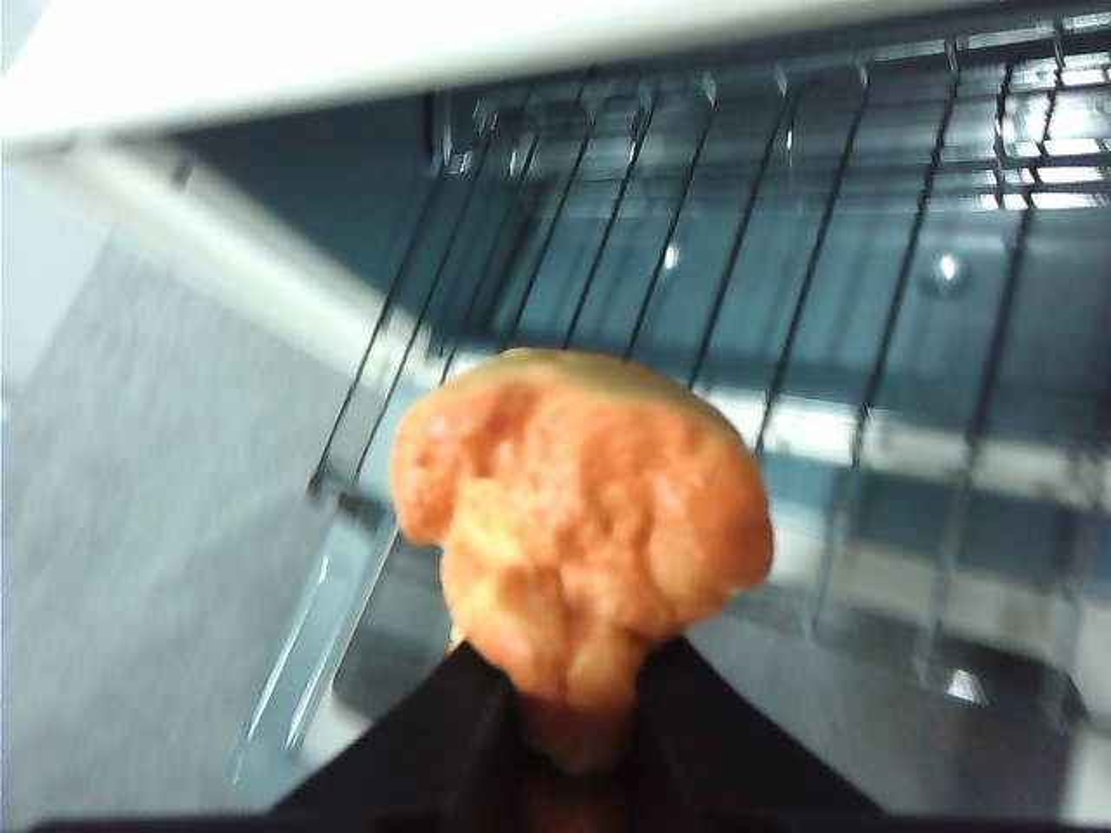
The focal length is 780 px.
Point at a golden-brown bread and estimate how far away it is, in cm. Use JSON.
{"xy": [592, 502], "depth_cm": 8.5}
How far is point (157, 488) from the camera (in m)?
0.476
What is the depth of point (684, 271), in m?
0.306
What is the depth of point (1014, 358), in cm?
23.1
